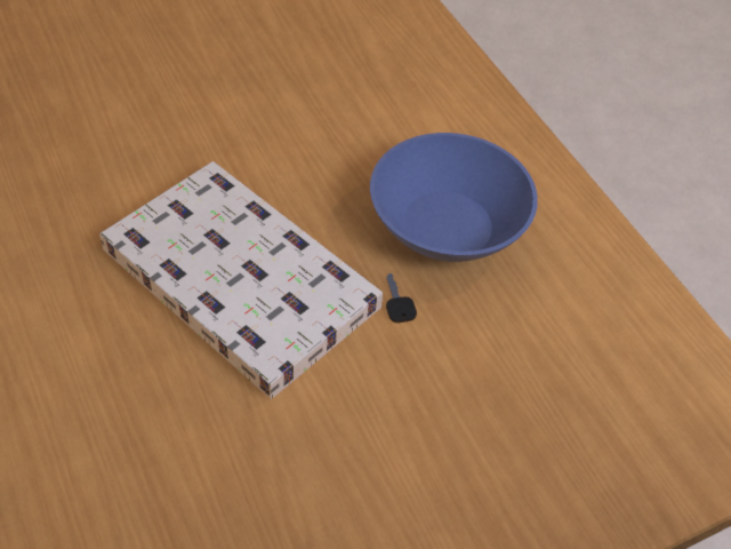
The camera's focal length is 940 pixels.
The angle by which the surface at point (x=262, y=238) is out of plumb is 90 deg.
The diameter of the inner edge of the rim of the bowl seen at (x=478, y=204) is 6 inches.
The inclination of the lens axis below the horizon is 51 deg.
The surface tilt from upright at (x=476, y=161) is 33 deg.
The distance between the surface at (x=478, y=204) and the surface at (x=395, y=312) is 6 inches.
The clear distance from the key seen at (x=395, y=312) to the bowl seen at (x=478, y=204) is 1 inch.
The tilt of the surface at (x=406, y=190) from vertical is 40 deg.
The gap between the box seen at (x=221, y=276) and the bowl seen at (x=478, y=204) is 2 inches.
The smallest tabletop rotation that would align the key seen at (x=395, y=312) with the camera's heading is 17 deg.
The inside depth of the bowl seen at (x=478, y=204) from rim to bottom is 2 inches.
